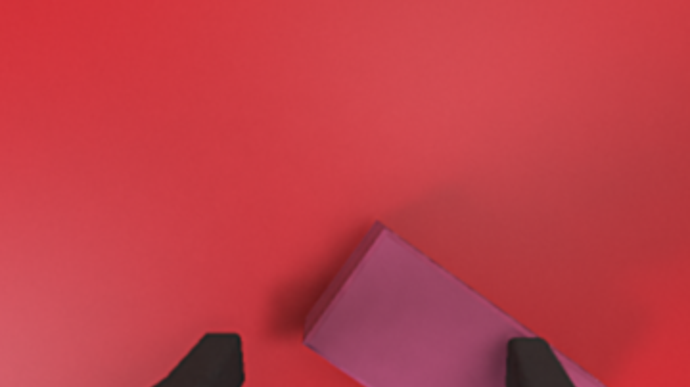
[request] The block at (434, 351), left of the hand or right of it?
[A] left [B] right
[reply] [B] right
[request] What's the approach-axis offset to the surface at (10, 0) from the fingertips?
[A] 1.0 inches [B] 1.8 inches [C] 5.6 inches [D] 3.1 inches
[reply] [A] 1.0 inches
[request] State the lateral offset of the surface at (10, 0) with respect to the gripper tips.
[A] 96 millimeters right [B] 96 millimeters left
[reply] [B] 96 millimeters left
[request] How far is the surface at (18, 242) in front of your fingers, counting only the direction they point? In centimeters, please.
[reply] 1.2 centimeters
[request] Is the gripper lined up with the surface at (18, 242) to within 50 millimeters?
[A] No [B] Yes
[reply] [A] No
